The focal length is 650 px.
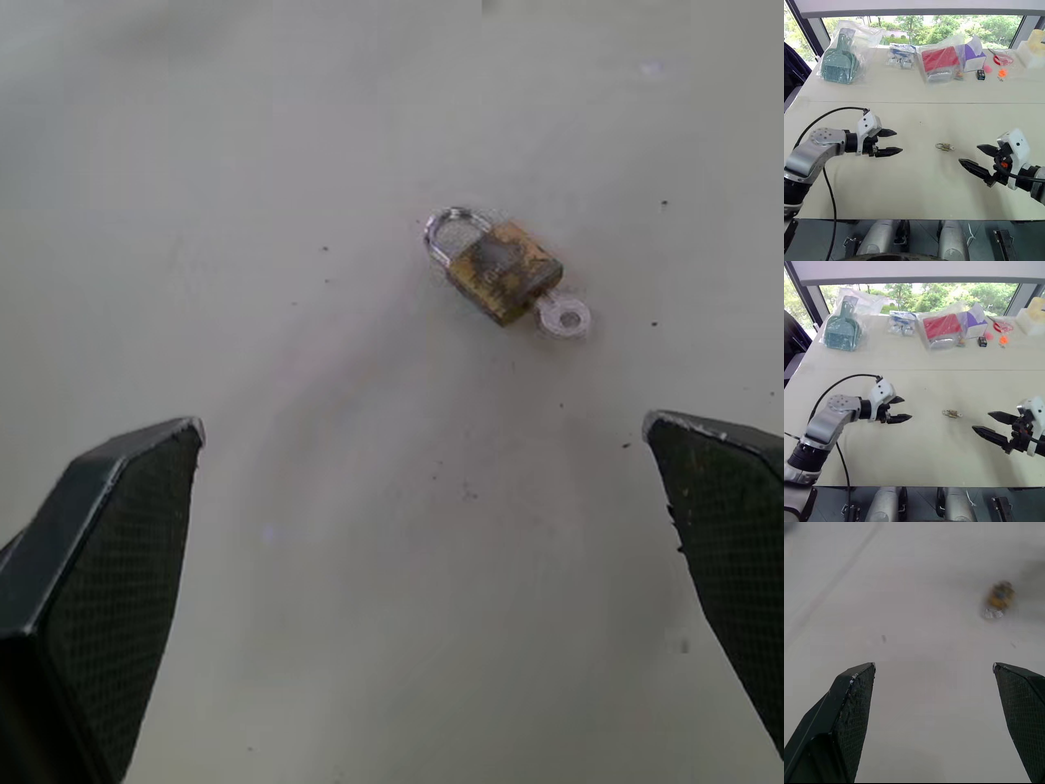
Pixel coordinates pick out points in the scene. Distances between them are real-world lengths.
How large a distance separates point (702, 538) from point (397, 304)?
0.112m

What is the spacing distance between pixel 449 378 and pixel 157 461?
0.099 metres

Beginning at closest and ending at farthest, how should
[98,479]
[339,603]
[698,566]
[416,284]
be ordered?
[98,479]
[698,566]
[339,603]
[416,284]

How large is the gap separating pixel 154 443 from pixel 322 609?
7.4cm

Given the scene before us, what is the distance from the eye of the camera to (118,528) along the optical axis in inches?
2.70

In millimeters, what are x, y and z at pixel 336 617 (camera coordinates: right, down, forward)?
(-12, 49, 140)

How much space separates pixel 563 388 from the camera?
15.9 centimetres

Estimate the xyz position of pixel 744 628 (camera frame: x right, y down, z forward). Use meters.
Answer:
(0.042, 0.028, 0.078)

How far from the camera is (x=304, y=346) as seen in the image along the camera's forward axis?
0.603 feet

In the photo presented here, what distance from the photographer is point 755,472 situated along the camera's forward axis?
0.076 meters

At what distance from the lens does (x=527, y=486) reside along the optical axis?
149 millimetres

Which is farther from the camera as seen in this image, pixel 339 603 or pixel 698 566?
pixel 339 603

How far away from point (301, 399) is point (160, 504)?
95 millimetres

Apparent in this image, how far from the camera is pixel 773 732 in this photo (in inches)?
2.88

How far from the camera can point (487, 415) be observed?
0.529 feet

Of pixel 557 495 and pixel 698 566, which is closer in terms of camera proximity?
pixel 698 566

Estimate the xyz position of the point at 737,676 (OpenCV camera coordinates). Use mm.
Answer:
(42, 35, 80)

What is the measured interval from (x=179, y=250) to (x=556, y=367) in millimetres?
130

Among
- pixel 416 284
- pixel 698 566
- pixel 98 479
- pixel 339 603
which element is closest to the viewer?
pixel 98 479

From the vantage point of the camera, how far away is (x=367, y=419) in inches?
6.65

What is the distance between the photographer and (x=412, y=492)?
156 mm

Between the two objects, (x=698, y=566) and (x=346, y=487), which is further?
(x=346, y=487)
